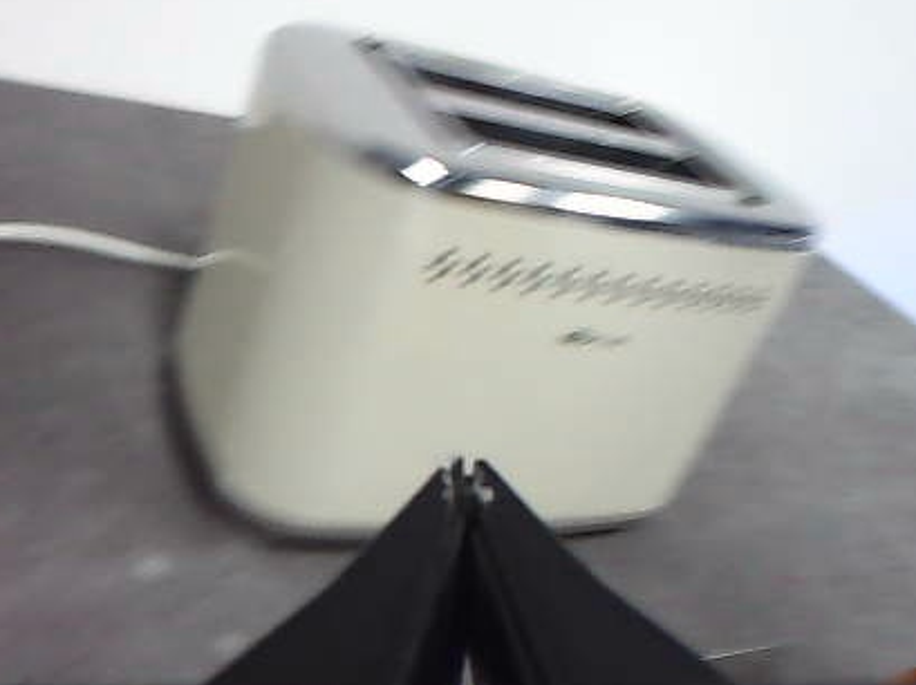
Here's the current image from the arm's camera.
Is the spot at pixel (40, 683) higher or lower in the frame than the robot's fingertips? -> lower
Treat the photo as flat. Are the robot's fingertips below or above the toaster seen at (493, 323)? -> below
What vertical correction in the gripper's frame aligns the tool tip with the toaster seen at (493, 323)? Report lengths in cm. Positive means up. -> -7.2
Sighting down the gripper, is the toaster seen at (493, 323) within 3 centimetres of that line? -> no
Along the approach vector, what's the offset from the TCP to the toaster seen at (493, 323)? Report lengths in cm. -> 23.5
